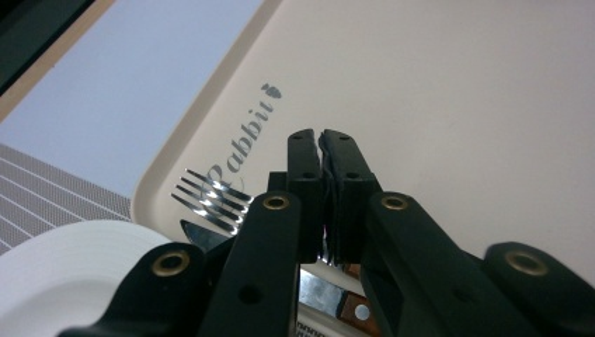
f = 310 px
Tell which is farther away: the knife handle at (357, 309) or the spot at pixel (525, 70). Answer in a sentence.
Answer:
The spot at pixel (525, 70) is further away.
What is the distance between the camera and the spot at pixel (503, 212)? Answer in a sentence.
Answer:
I'd estimate 14.2 cm.
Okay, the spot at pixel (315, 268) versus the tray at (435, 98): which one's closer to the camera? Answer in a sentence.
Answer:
Pretty sure it's the spot at pixel (315, 268).
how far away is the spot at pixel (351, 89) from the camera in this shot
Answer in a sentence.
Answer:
That's 20.2 cm.
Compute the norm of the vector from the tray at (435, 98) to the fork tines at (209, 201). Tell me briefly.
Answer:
Just about 15.0 cm.
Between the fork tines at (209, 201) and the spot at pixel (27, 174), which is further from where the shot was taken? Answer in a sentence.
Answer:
The spot at pixel (27, 174) is farther.
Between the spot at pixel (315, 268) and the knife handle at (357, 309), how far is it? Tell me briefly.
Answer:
About 2.9 cm apart.
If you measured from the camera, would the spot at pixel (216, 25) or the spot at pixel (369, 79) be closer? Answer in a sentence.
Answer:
That would be the spot at pixel (369, 79).
